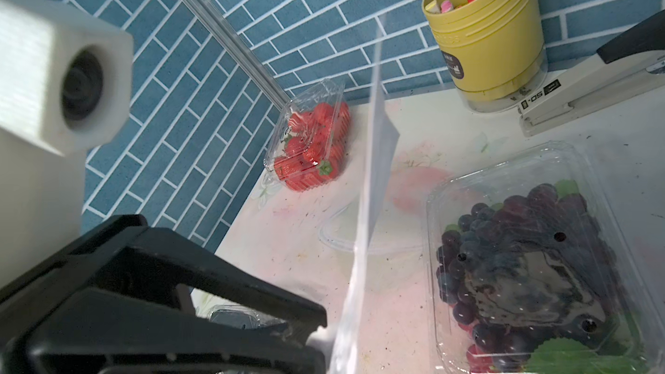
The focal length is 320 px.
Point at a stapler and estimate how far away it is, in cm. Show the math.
Location: (643, 58)
Opposite edges: (597, 50), (617, 102)
Apparent size = sqrt((617 - 597)**2 + (102 - 50)**2) = 56 px
Real size ~ 6.0 cm
Depth = focal length * real size / apparent size = 320 * 6.0 / 56 = 34.3 cm
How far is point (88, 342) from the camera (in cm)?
8.0
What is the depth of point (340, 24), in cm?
58.2
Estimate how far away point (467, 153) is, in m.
0.45
